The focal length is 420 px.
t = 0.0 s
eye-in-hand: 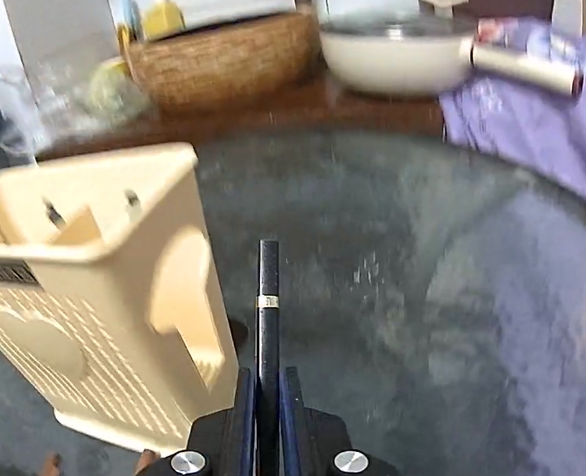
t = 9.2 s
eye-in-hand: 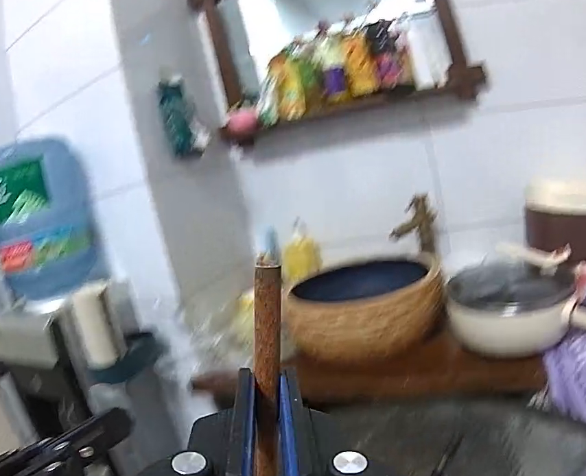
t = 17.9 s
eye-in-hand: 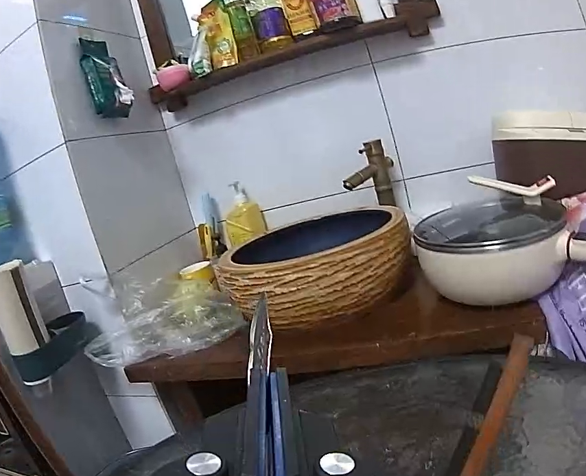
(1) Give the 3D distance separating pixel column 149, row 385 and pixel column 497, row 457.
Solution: 770 mm
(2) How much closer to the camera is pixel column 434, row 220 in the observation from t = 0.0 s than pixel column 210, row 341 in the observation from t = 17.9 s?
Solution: 428 mm
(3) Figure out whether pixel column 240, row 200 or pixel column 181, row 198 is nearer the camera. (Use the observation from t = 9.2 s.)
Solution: pixel column 181, row 198
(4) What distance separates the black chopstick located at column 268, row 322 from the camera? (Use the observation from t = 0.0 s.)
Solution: 126 mm
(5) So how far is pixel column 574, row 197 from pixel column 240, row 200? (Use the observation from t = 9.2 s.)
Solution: 956 mm
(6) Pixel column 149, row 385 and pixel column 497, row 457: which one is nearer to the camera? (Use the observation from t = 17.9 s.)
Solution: pixel column 497, row 457
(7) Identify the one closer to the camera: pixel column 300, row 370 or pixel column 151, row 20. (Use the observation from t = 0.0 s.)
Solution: pixel column 300, row 370
